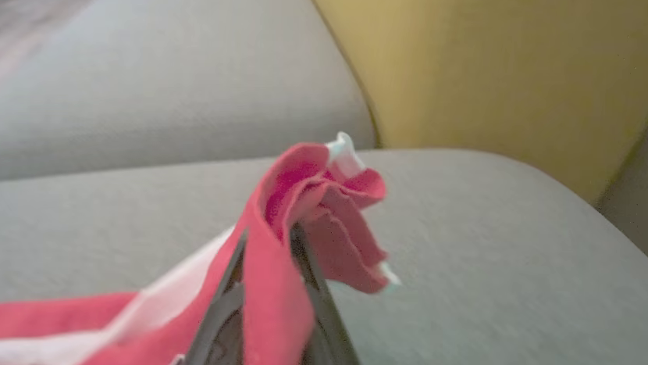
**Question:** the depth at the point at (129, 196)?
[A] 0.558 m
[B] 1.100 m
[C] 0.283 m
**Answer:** C

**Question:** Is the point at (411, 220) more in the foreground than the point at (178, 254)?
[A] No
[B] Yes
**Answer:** A

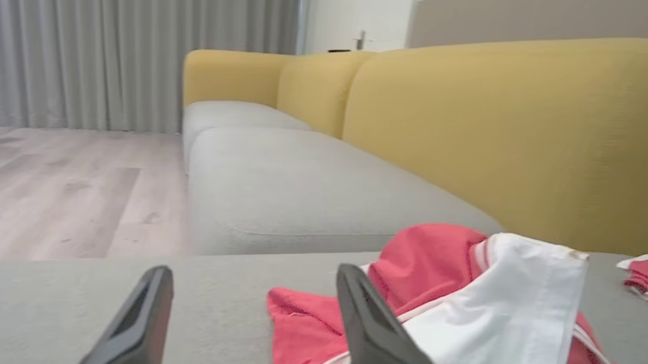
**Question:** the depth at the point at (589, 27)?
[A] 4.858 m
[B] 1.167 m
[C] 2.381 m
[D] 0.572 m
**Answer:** B

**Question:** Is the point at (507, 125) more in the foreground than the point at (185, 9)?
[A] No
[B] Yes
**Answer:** B

